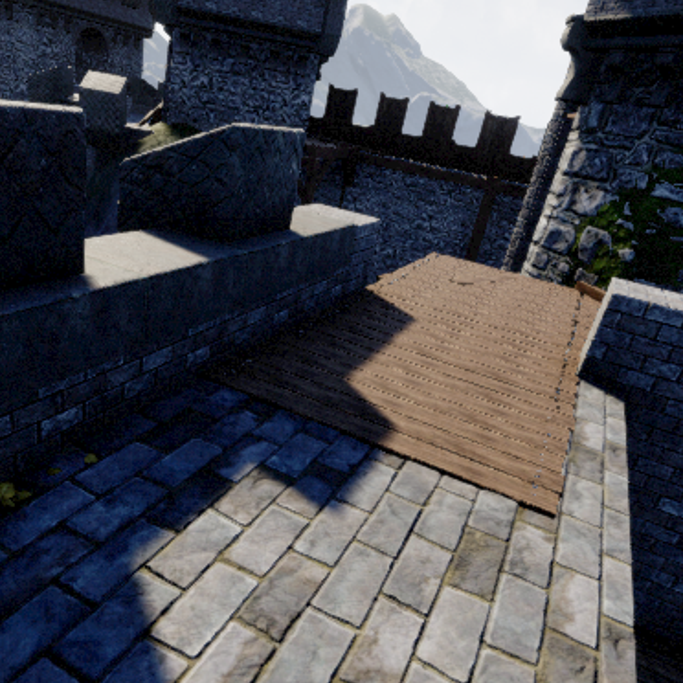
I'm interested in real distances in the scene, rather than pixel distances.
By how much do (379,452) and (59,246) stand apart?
268 centimetres

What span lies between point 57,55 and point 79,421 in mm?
38078

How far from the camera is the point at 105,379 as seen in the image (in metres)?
3.88

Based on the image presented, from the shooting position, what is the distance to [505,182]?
2110 centimetres

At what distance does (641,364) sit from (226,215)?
4.74 meters

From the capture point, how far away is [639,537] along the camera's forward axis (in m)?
7.23

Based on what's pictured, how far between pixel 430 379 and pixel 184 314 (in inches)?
104

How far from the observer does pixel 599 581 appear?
365 cm

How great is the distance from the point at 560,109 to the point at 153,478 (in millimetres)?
13848

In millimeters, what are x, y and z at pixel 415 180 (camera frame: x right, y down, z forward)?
(2573, -5682, 22197)

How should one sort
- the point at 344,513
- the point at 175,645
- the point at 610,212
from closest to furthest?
the point at 175,645, the point at 344,513, the point at 610,212

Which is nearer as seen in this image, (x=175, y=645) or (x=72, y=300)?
(x=175, y=645)

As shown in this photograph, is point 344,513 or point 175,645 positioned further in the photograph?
point 344,513

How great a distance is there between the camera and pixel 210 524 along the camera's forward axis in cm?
331

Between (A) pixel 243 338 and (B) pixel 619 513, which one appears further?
(A) pixel 243 338

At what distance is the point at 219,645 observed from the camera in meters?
2.57

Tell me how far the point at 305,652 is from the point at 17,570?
1.49m

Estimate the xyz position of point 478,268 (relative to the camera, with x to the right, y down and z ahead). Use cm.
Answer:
(254, -132, 1162)

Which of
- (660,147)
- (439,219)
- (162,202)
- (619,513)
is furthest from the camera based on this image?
(439,219)

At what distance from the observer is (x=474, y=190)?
21536 mm

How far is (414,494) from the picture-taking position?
13.3 feet

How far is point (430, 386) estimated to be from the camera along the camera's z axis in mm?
5842

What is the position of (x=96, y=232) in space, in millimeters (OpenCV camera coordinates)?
(-8399, -3674, 19725)
